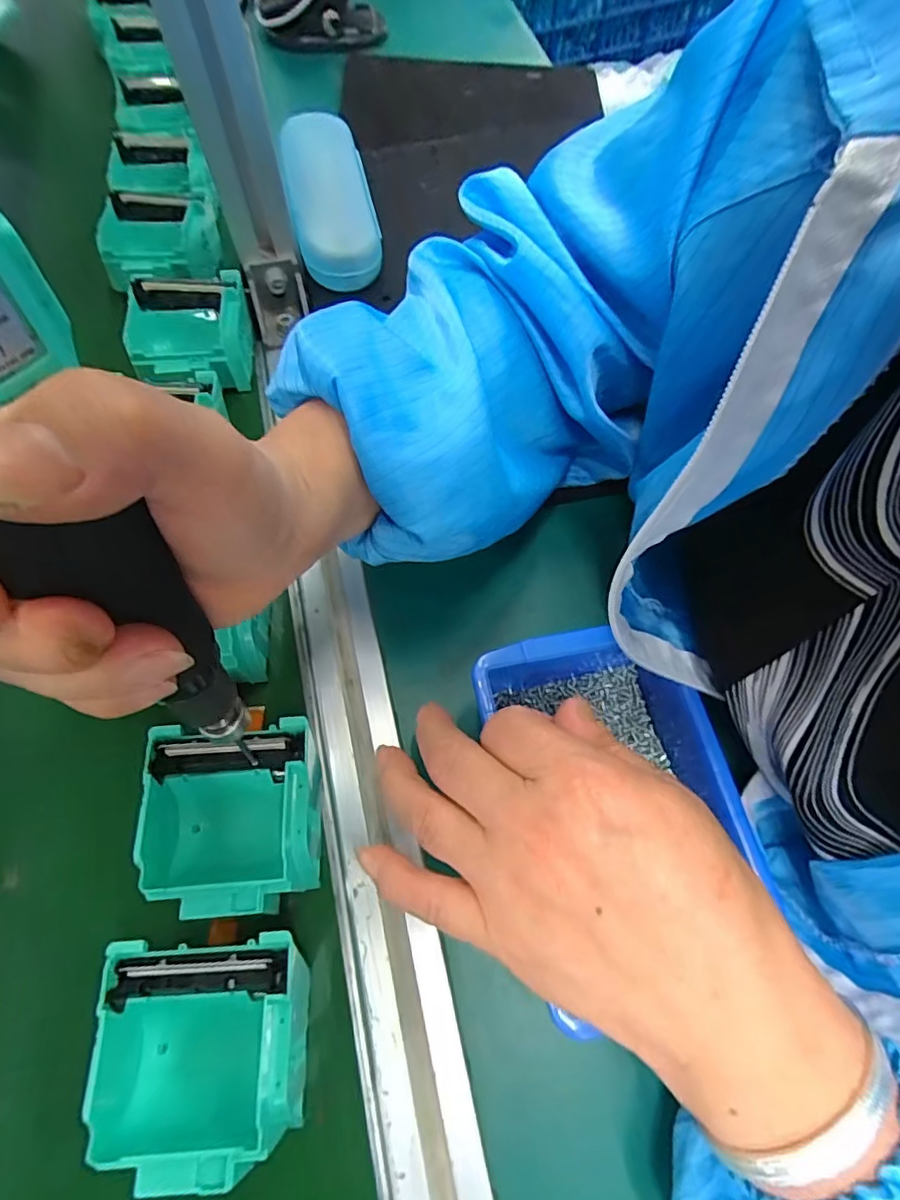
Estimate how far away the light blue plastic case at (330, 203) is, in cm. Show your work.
Edges: (305, 112), (352, 293)
Real span ~ 13.4 cm
Apparent span = sqrt((352 - 305)**2 + (293 - 112)**2) = 187 px
Focal length ~ 560 px
Depth = focal length * real span / apparent span = 560 * 13.4 / 187 = 40.1 cm
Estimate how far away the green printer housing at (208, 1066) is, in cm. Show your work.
Edges: (203, 947), (203, 1197)
Real span ~ 10.0 cm
Apparent span = 1197 - 947 = 250 px
Depth = focal length * real span / apparent span = 560 * 10.0 / 250 = 22.4 cm
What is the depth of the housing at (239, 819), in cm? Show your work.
Edges: (179, 727), (180, 920)
Real span ~ 8.9 cm
Apparent span = sqrt((180 - 179)**2 + (920 - 727)**2) = 193 px
Depth = focal length * real span / apparent span = 560 * 8.9 / 193 = 25.8 cm
